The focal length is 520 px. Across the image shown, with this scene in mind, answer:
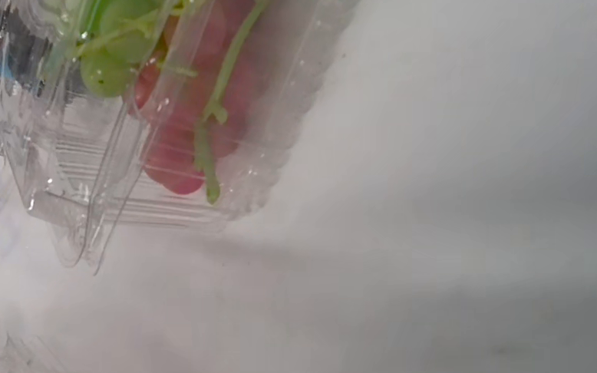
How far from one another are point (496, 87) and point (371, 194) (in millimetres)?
33

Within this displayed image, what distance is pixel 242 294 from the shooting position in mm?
167

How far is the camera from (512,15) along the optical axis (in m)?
0.13

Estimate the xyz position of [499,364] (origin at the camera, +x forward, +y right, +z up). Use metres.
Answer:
(0.112, 0.036, -0.032)

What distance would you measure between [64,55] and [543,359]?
14.1cm

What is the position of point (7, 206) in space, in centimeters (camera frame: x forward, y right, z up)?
(43.3, -27.0, -1.3)

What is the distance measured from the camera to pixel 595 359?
0.10 metres

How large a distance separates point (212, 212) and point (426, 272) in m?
0.08

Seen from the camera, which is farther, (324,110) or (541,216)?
(324,110)

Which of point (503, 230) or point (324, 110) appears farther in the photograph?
point (324, 110)

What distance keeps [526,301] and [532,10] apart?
0.05 metres

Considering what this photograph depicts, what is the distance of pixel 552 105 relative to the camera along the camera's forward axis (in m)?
0.12

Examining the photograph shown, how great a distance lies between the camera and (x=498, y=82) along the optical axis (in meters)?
0.12

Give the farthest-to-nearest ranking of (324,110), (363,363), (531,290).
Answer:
(324,110), (363,363), (531,290)

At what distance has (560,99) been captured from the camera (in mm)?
116

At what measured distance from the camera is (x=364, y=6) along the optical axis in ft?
0.51

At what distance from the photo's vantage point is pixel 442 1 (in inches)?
5.44

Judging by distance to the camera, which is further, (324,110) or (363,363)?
(324,110)

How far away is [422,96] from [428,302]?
0.04 meters

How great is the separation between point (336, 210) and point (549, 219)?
48 millimetres

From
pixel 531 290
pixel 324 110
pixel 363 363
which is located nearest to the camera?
pixel 531 290

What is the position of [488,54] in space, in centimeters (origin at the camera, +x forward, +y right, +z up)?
(12.8, 3.5, 2.4)

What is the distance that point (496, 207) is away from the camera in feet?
0.39
